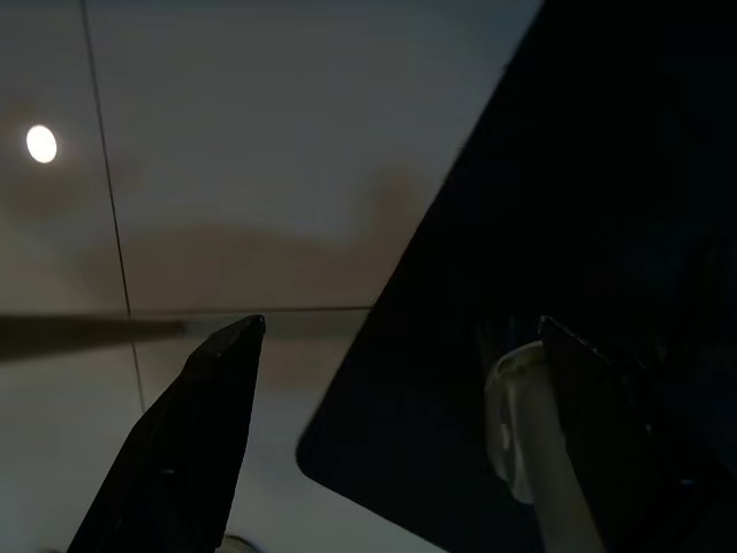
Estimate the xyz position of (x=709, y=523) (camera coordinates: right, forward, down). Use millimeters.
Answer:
(45, 63, 34)

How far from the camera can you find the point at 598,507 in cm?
8.3

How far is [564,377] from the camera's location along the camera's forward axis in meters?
0.10

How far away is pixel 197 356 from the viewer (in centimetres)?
8.8

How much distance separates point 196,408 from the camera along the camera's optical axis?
0.07 meters

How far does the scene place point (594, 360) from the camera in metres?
0.09

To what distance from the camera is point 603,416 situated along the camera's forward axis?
0.266ft

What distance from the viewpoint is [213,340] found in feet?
0.31

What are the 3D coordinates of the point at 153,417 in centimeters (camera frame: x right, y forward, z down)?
(-3.5, 7.5, 2.3)

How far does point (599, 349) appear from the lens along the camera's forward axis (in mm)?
85

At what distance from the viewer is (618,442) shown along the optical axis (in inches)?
2.99
